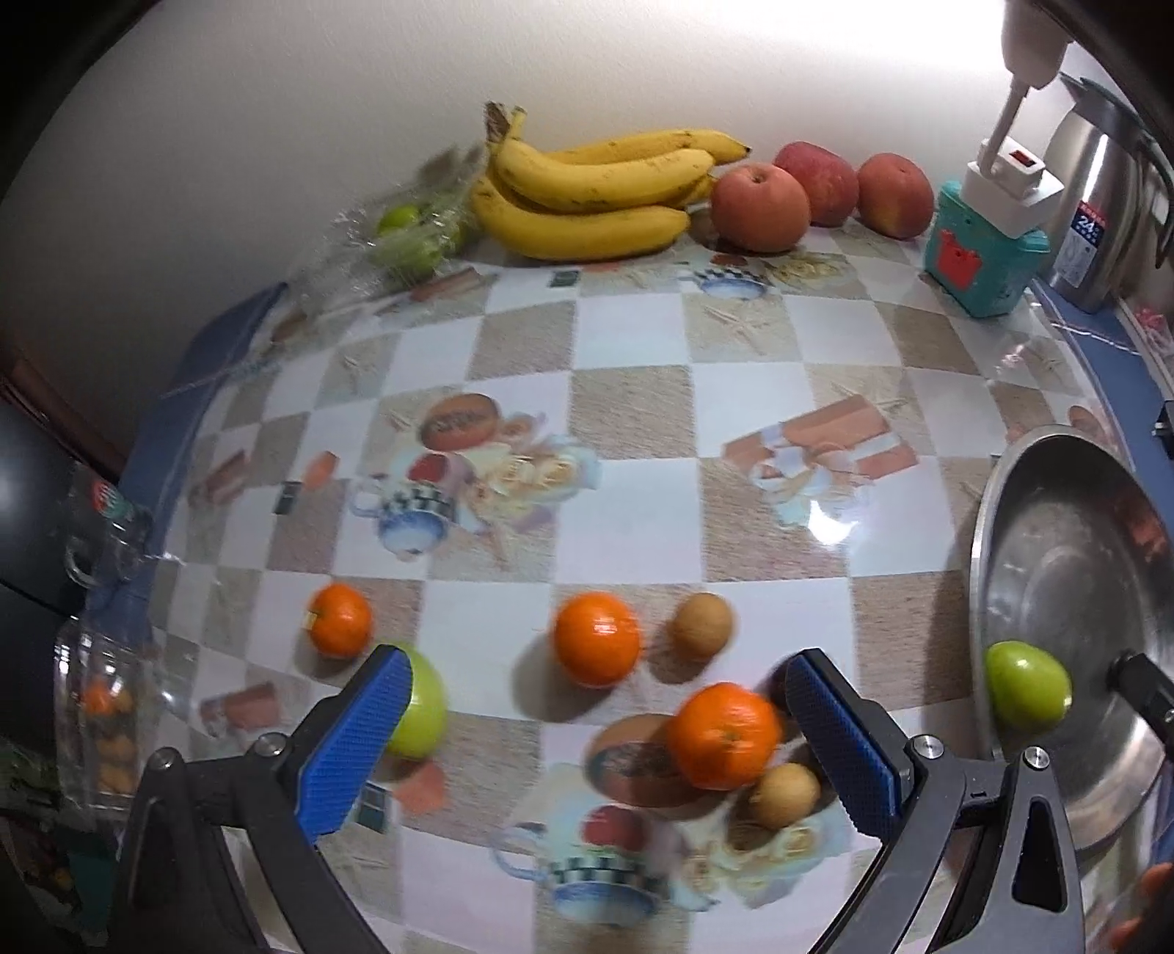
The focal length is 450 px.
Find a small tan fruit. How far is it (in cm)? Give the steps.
Position in the image: (703, 624)
Opposite edges: (686, 657), (717, 595)
Size in the image = √((717 - 686)² + (657 - 595)²) = 69 px
Physical size ≈ 2.6 cm
Distance from the camera = focal length × physical size / size in the image = 450 × 2.6 / 69 = 17.0 cm
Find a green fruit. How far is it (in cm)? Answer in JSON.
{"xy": [417, 733], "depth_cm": 15.2}
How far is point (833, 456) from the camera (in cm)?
20.1
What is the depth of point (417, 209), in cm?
34.5
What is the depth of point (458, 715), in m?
0.182
